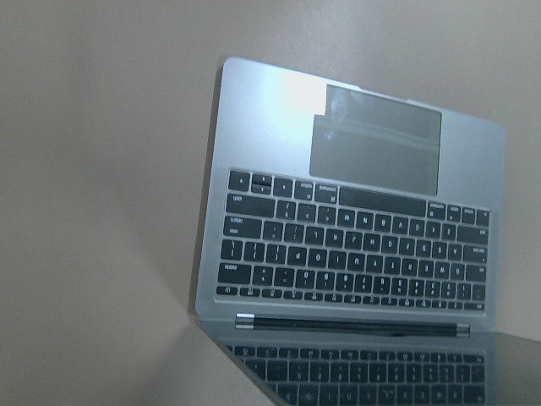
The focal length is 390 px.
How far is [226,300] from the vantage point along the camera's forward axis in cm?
31.8

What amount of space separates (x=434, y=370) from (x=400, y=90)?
25.6cm

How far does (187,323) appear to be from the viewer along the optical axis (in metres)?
0.315

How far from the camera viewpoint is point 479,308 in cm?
39.6

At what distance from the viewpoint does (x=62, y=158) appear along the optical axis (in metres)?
0.294

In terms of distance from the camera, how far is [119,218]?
0.304 meters

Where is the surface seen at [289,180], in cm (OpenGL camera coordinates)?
(1.6, 2.1, -33.9)

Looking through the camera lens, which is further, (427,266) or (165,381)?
(427,266)

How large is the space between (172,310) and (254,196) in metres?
0.112

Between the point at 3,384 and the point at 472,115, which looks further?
the point at 472,115

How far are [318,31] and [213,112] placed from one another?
128 mm

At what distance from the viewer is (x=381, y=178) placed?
0.369 meters

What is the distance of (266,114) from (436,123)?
17.8 centimetres

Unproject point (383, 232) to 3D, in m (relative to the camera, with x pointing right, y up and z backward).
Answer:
(0.105, -0.025, -0.366)

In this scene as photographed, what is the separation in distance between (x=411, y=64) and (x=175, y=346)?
34.2 centimetres

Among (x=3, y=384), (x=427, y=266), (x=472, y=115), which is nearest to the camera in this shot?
(x=3, y=384)

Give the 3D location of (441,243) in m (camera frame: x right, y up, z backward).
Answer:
(0.167, -0.037, -0.386)

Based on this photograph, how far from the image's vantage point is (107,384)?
0.967 feet

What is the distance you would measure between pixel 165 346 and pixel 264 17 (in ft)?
0.954

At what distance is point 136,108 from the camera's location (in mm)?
312

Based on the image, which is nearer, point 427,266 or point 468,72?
point 427,266

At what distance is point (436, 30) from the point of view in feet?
1.329

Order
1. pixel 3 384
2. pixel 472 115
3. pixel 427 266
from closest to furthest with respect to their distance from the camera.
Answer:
pixel 3 384 < pixel 427 266 < pixel 472 115
